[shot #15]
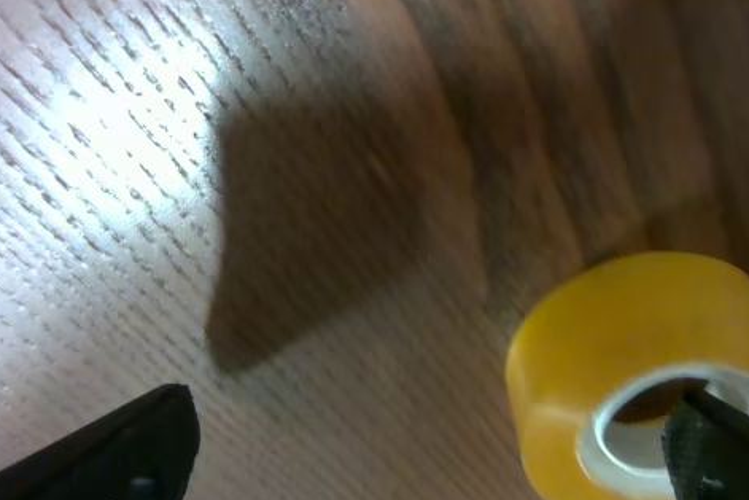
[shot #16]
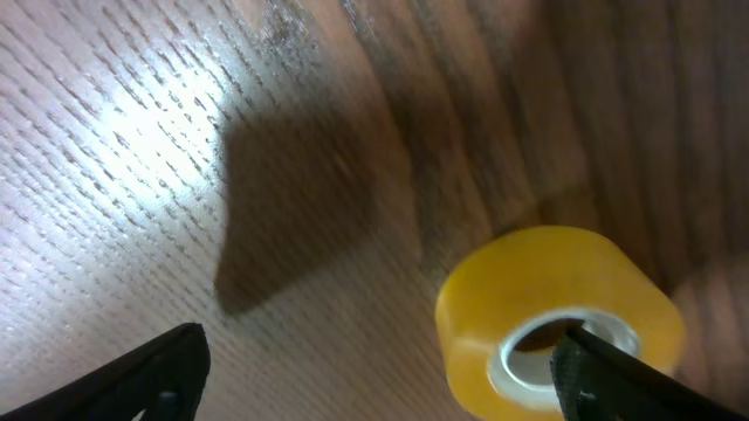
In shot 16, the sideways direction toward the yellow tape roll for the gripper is right.
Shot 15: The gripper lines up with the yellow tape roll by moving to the right.
